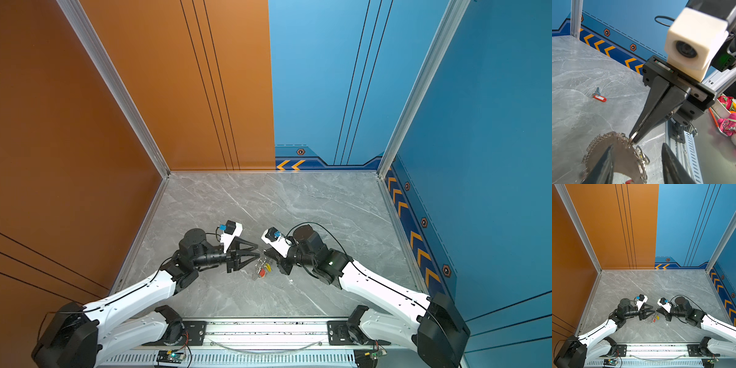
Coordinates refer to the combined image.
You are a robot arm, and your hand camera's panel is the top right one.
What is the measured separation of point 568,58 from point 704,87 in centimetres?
56.1

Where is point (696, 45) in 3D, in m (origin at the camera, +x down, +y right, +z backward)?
(-0.029, 0.034, -0.069)

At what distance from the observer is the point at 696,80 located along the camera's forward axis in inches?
5.44

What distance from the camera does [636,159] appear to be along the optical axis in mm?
117

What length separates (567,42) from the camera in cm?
56.0

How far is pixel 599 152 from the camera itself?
125 millimetres

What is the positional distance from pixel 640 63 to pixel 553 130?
58.7 cm

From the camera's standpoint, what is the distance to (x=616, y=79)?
521 millimetres

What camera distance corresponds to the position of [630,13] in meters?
0.598

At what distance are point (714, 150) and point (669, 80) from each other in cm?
49.9

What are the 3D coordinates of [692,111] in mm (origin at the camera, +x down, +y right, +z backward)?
(26, 70, -156)

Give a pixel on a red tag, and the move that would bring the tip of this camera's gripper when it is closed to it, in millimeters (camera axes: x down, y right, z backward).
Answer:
[599,96], offset (-33, -162, -286)

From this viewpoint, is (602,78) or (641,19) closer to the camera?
(602,78)

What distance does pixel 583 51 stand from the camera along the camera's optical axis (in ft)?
1.857

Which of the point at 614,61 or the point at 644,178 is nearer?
the point at 644,178

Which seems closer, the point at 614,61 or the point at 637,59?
the point at 614,61

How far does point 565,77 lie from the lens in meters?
0.373

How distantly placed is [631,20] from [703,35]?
2.206ft
